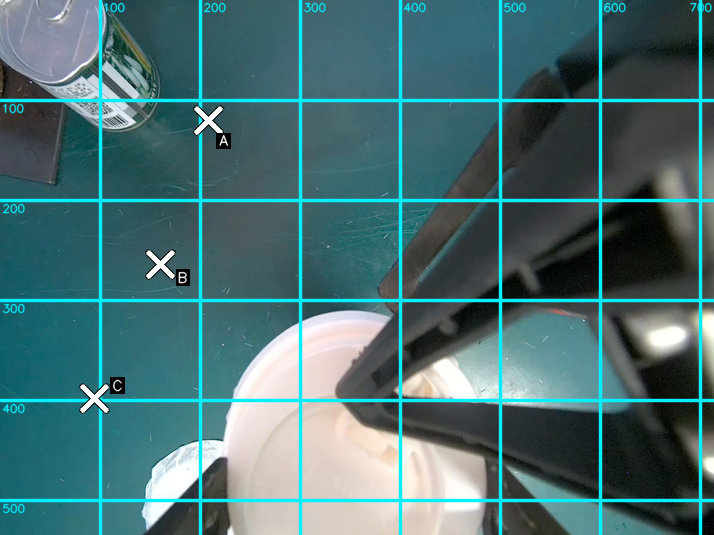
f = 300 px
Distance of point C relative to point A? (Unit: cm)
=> 24.5 cm
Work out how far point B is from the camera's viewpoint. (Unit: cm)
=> 25.8 cm
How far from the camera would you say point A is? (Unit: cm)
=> 26.5 cm
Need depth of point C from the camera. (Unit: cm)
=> 25.0 cm
